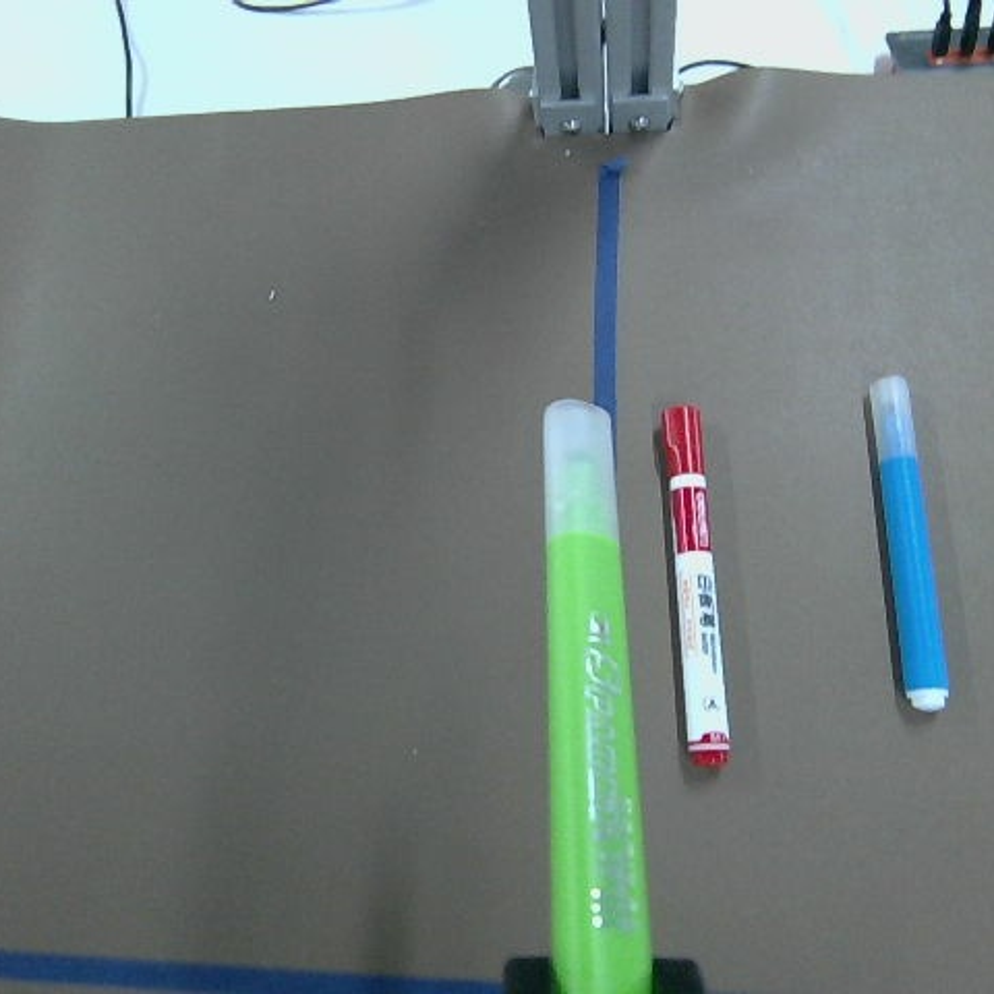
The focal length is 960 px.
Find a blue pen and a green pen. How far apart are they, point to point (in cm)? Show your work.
Blue pen: pixel (893, 415), depth ≈ 39.6 cm
Green pen: pixel (597, 868), depth ≈ 15.1 cm
Gap in the image plane ≈ 17.0 cm
Depth gap = 39.6 − 15.1 = 24.5 cm
Total distance = √(gap in the image plane² + depth gap²) = √(17.0² + 24.5²) = 29.8 cm
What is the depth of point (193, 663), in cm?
40.5
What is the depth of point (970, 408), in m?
0.404
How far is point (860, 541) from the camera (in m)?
0.391
